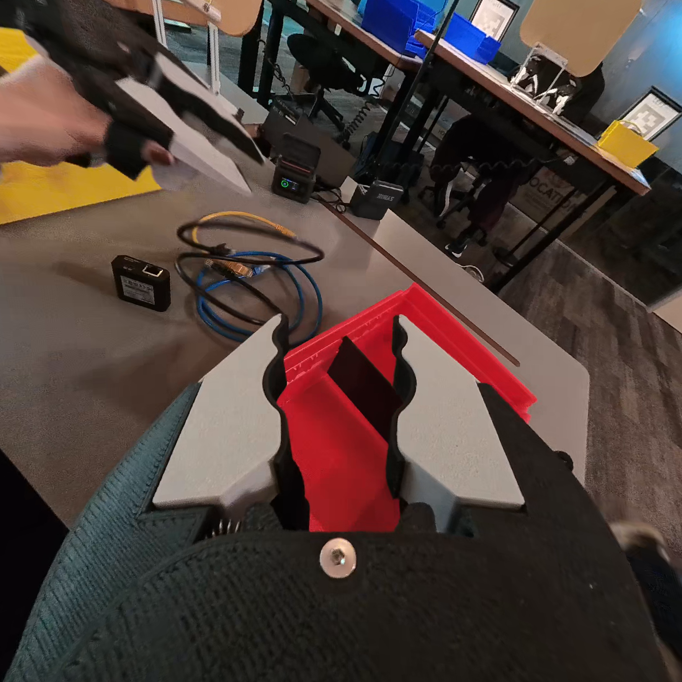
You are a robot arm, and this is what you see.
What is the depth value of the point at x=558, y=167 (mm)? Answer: That's 1386 mm.
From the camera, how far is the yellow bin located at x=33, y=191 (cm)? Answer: Its depth is about 34.8 cm.
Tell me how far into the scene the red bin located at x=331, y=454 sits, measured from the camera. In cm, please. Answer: Looks like 34.0 cm.
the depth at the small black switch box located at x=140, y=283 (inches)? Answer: Roughly 13.1 in from the viewpoint.
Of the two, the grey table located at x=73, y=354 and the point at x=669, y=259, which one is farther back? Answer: The point at x=669, y=259 sits farther back.
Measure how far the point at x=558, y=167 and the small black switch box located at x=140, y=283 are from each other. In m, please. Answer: About 1.738 m.
